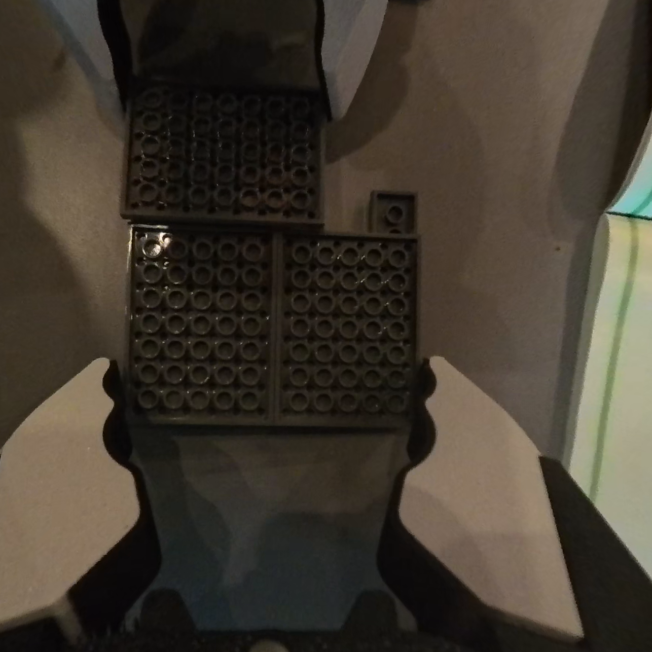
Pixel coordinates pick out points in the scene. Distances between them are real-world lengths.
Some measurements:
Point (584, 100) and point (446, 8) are 2 inches apart.
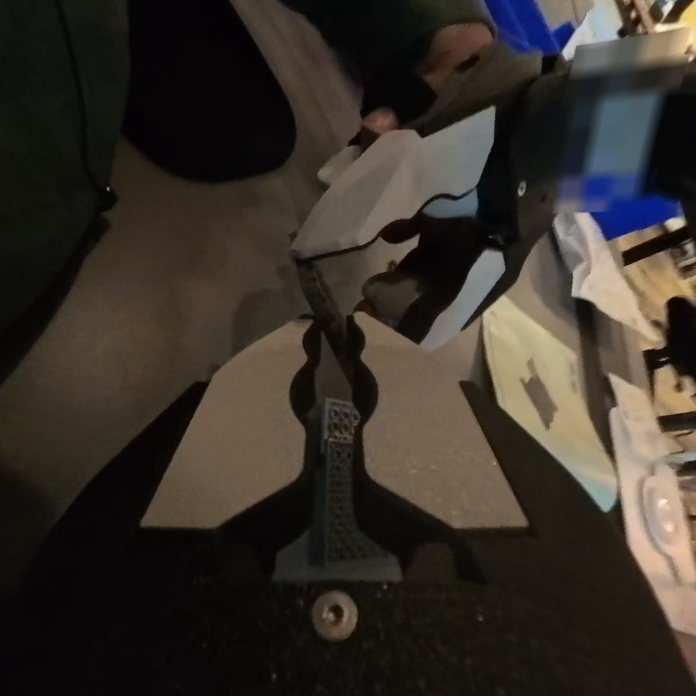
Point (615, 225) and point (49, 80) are 30 inches apart.
